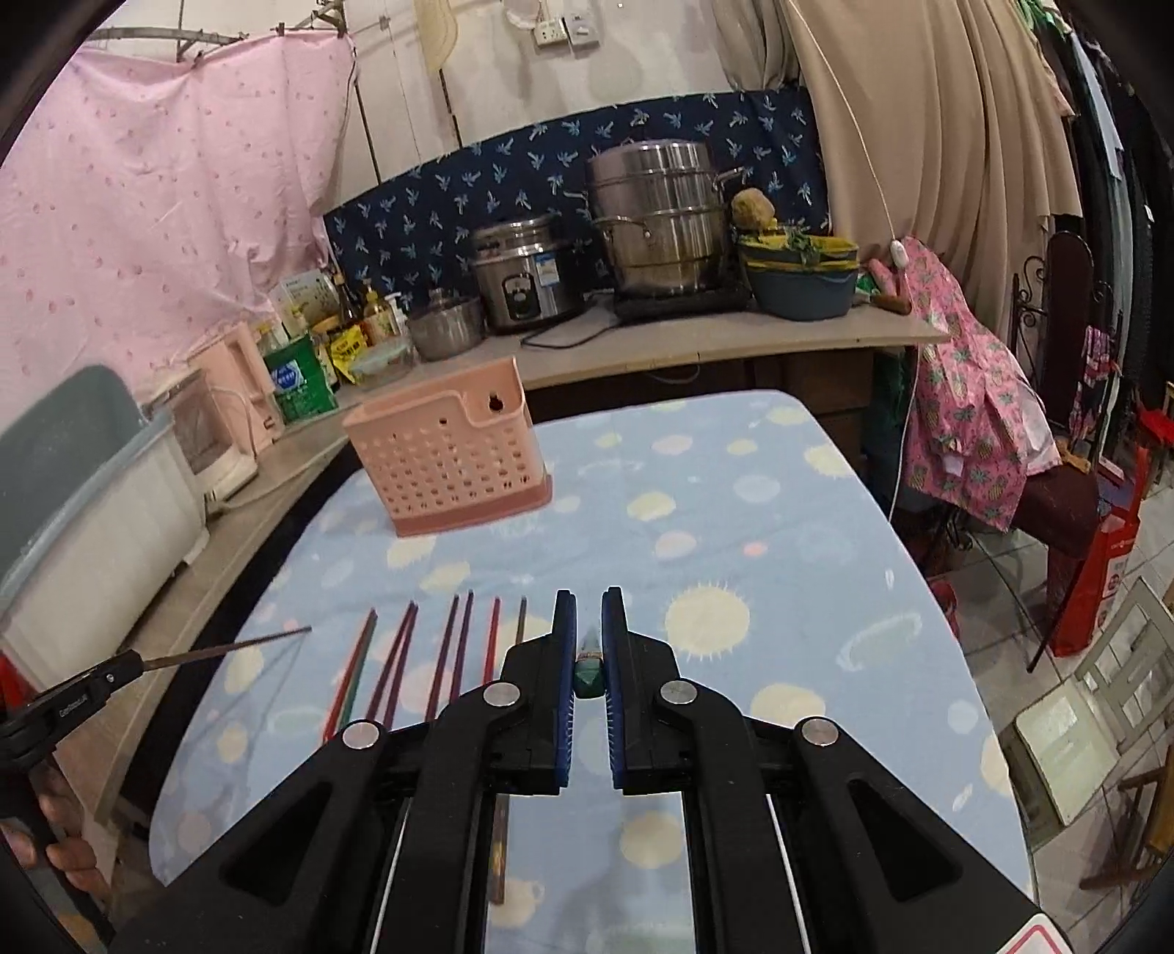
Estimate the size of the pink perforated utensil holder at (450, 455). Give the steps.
Real size ~ 16.2 cm
Opposite edges: (426, 381), (468, 526)
Size in the image = sqrt((468 - 426)**2 + (526 - 381)**2) = 151 px
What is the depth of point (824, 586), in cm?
30.2
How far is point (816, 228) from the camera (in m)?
0.901
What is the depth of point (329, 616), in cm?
39.6
